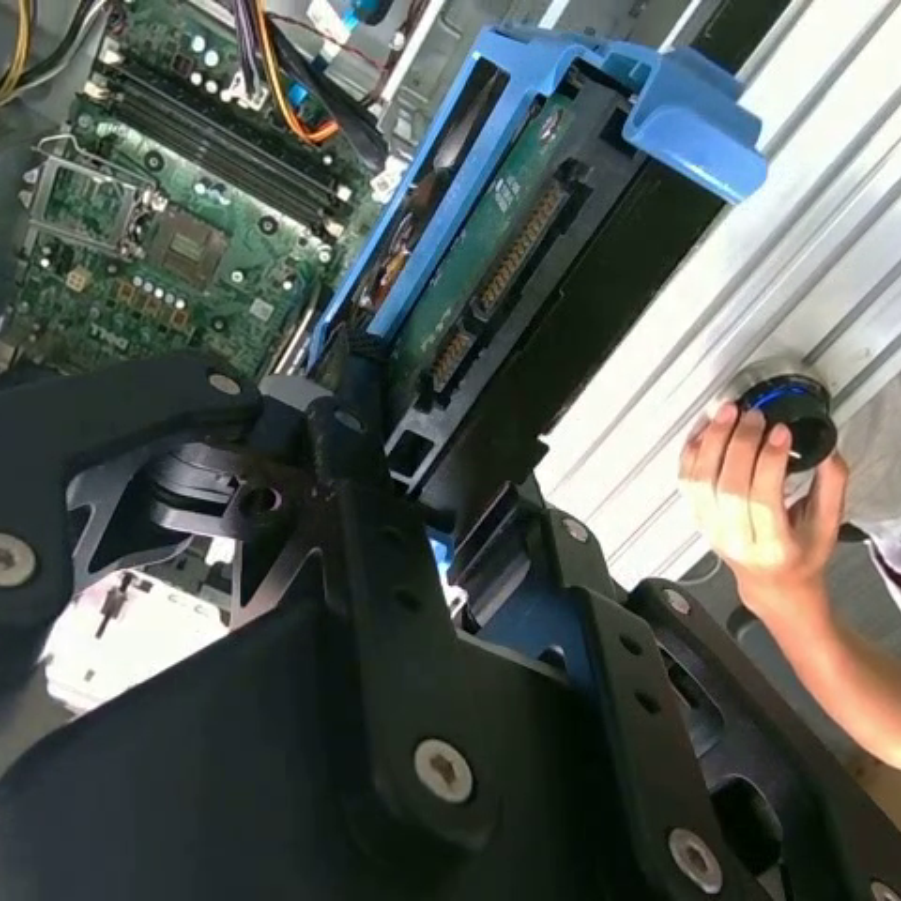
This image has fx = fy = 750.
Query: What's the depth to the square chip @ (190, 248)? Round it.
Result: 46 cm
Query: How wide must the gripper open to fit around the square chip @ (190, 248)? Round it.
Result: 4 cm
